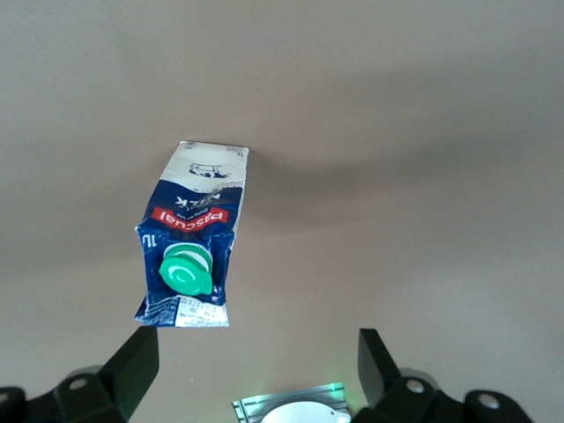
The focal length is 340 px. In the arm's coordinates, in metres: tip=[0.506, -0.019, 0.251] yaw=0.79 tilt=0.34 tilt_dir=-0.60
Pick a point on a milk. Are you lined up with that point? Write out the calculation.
Milk: at (195, 239)
Going straight down, the gripper lands at: (257, 168)
Error right in the image ~ -0.041 m
Error up in the image ~ 0.013 m, ignoring height (the point only appears below the landing spot because of the viewpoint)
Image right, in the arm's axes = (cos(yaw), sin(yaw)) = (cos(0.79), sin(0.79)) = (0.704, 0.710)
Image up, in the arm's axes = (-sin(yaw), cos(yaw)) = (-0.710, 0.704)
Move = error right * image right + error up * image up = -0.041 * (0.704, 0.710) + 0.013 * (-0.710, 0.704) = (-0.038, -0.020) m
Target = tip + move = (0.506, -0.019) + (-0.038, -0.020) = (0.468, -0.039) m
Distance to move = sqrt((-0.038)**2 + (-0.020)**2) = 0.043 m
Lined up (within 0.02 m)? 0.043 >= 0.02, so no
